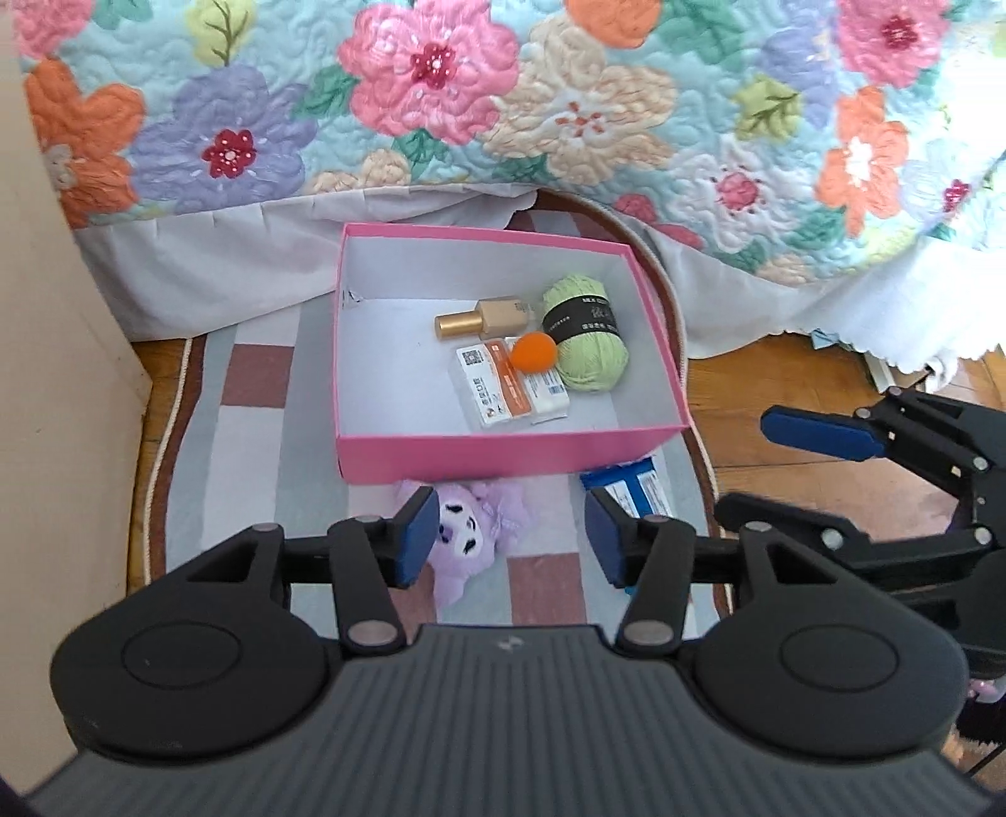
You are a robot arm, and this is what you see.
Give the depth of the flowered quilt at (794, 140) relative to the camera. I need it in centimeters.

30.0 cm

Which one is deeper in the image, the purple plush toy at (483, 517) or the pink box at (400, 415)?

the pink box

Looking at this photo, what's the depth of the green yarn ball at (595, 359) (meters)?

0.441 m

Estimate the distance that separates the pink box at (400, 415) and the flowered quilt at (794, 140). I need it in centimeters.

43.5 cm

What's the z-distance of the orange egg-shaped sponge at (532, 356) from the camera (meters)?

0.438 m

